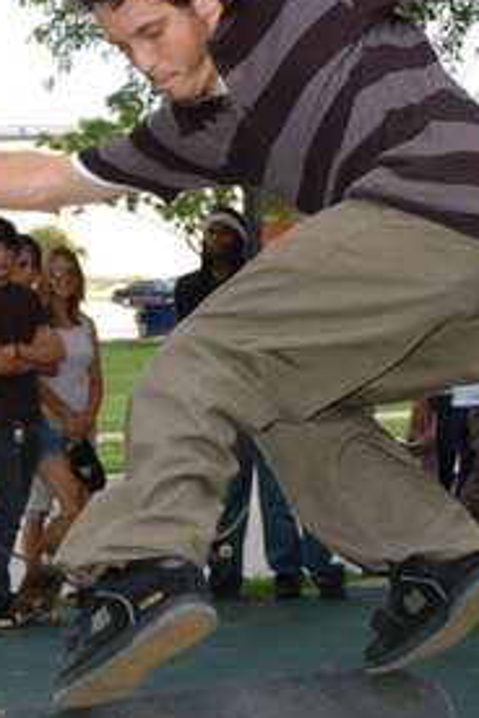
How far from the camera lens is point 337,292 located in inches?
166

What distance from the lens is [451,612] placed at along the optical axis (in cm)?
452

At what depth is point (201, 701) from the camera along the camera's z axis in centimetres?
424

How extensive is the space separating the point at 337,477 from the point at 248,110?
75 cm

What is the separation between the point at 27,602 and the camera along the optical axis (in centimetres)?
1133

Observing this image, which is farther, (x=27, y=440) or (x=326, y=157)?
(x=27, y=440)

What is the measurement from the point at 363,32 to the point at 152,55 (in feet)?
1.27

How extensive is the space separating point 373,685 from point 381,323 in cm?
75

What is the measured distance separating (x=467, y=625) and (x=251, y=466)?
285 inches

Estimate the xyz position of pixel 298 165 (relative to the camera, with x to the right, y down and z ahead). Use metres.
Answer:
(0.11, -0.36, 4.39)

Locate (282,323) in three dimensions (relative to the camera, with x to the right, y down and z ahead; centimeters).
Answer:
(8, -6, 423)

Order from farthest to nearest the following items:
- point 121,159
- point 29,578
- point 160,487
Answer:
point 29,578 → point 121,159 → point 160,487

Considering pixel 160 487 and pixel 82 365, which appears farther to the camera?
pixel 82 365

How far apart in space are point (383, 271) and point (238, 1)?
0.58 m

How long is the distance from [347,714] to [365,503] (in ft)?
1.55

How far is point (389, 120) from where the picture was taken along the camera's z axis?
4.26 m

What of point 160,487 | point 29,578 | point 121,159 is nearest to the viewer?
point 160,487

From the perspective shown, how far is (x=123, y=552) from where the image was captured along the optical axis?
13.1 ft

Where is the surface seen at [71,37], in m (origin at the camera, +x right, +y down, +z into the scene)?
(-1.94, -3.72, 27.55)

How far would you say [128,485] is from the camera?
4.08m

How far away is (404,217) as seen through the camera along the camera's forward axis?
423 cm

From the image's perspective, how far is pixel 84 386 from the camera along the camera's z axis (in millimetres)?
11966
